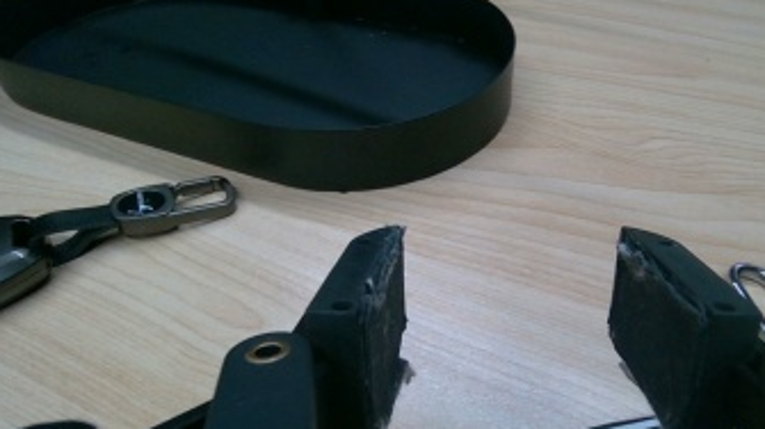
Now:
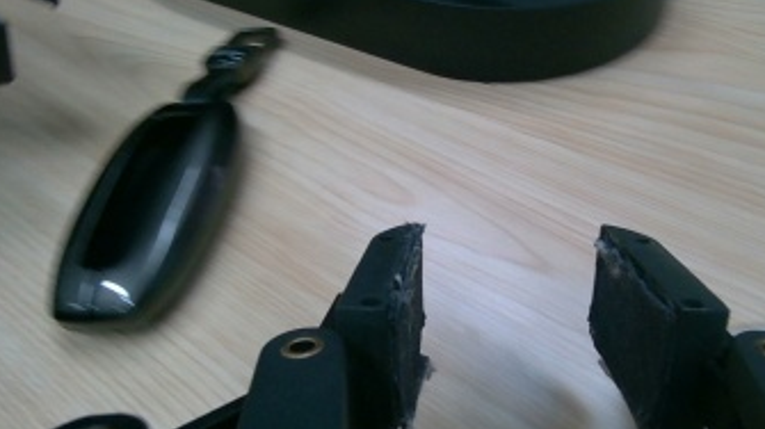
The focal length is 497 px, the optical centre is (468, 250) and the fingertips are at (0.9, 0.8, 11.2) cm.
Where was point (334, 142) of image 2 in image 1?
[185, 267]
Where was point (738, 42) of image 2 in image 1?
[570, 135]
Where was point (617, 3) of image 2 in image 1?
[474, 104]
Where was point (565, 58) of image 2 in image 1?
[419, 161]
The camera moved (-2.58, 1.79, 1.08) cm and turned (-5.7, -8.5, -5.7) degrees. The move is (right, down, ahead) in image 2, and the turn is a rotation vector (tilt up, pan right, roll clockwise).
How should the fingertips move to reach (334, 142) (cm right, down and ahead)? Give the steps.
In image 1: (185, 267)
Lens distortion: small
With the camera's turn undone = (185, 267) rotated by (5.7, 8.5, 5.7) degrees = (277, 195)
Disparity in x = 277 - 334 = -57 px
Pixels from centre = 277 - 468 = -191 px
Depth = (focal length * move right - pixels from centre * move ahead) / disparity = (497 * (-2.58) - (-191) * 1.08) / (-57) = (-1282.26 - (-206.28)) / (-57) = -1075.98 / (-57) = 18.9 cm
Right of the camera = (x - centre x) * depth / focal length = (334 - 468) * 18.9 / 497 = -5.1 cm
Down from the camera = (y - centre y) * depth / focal length = (142 - 250) * 18.9 / 497 = -4.1 cm
Offset = (right, down, depth) - fingertips = (-5.1, -4.1, 18.9) - (0.9, 0.8, 11.2) = (-6.0, -4.9, 7.7) cm
Is that point where the fingertips would close? no
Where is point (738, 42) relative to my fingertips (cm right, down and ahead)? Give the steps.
In image 1: (570, 135)
Lens distortion: small
With the camera's turn undone = (570, 135) rotated by (5.7, 8.5, 5.7) degrees = (669, 90)
Disparity in x = 669 - 738 = -69 px
Pixels from centre = 669 - 468 = 201 px
Depth = (focal length * move right - pixels from centre * move ahead) / disparity = (497 * (-2.58) - 201 * 1.08) / (-69) = (-1282.26 - 217.08) / (-69) = -1499.34 / (-69) = 21.7 cm
Right of the camera: about 11.9 cm
Down from the camera: about -9.2 cm
Offset = (right, down, depth) - fingertips = (11.9, -9.2, 21.7) - (0.9, 0.8, 11.2) = (11.0, -10.0, 10.5) cm
Is that point where the fingertips would close? no
